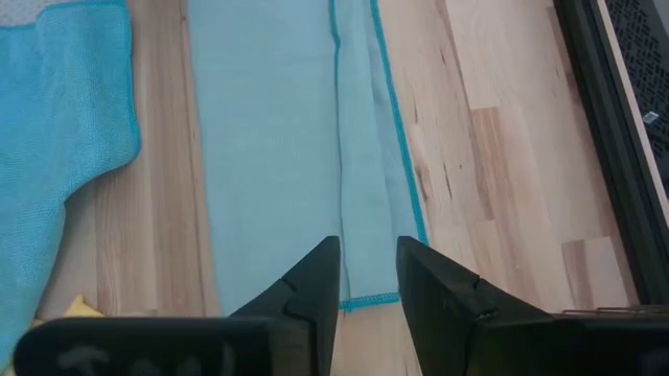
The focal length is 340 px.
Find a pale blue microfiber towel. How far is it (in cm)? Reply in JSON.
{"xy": [309, 177], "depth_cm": 26.6}
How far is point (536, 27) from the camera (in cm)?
29.2
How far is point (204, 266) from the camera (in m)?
0.254
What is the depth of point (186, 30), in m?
0.287
